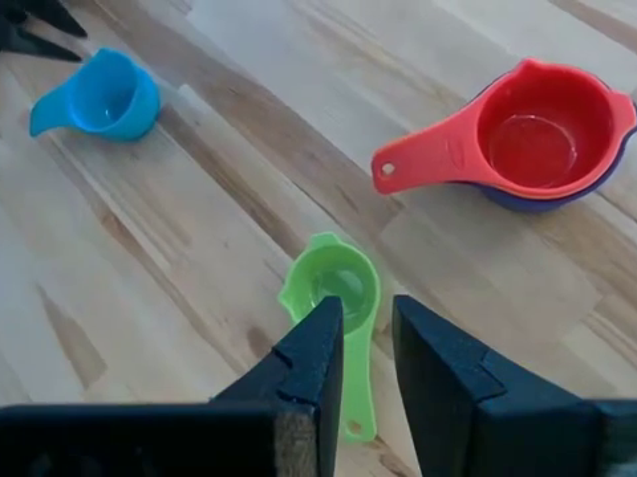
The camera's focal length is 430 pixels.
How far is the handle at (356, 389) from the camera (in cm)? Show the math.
Physical span ~ 7.6 cm
Edge pixels: (354, 331), (359, 442)
Span in the image = sqrt((359 - 354)**2 + (442 - 331)**2) = 111 px
Depth = focal length * physical span / span in the image = 430 * 7.6 / 111 = 29.4 cm
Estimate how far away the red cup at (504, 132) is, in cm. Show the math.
Physical span ~ 7.1 cm
Edge pixels: (503, 190), (507, 73)
Span in the image = sqrt((507 - 503)**2 + (190 - 73)**2) = 117 px
Depth = focal length * physical span / span in the image = 430 * 7.1 / 117 = 26.1 cm
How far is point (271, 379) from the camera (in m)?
0.06
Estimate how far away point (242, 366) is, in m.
0.34
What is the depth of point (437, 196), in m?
0.32
